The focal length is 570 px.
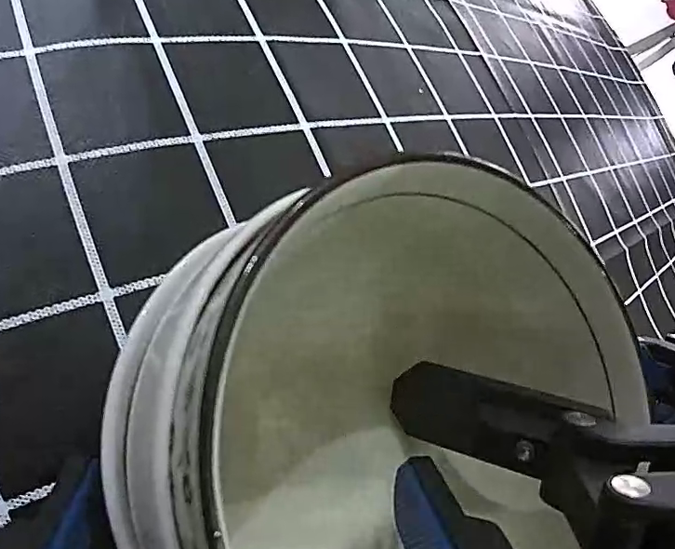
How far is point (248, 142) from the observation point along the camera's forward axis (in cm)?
19.7

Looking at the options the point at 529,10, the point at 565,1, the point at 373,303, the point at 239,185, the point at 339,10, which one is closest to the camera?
the point at 373,303

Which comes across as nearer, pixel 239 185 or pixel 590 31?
pixel 239 185

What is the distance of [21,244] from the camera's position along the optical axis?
138mm

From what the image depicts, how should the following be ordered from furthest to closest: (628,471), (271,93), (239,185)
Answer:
(271,93) > (239,185) > (628,471)

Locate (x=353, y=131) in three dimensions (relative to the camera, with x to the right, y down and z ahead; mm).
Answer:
(8, -59, 233)

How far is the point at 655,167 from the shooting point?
1.610ft

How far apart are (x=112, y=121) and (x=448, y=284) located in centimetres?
11.6

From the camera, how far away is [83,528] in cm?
9.2

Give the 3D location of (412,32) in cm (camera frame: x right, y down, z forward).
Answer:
(4.5, -13.4, 29.5)

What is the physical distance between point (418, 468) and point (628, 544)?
0.046 metres

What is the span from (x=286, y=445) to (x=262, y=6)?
193 millimetres

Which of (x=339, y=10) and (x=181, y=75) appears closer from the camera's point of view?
(x=181, y=75)

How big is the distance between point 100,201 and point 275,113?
81mm

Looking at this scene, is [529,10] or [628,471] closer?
[628,471]

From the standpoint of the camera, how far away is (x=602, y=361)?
128 mm

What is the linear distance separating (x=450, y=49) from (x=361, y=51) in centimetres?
8.1

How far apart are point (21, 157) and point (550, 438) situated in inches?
6.13

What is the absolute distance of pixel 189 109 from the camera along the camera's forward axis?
0.188 meters

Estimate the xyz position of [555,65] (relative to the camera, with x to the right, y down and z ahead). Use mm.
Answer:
(178, -166, 411)

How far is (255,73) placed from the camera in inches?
8.34

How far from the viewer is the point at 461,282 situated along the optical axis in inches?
5.07

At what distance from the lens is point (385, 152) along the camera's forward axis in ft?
0.787
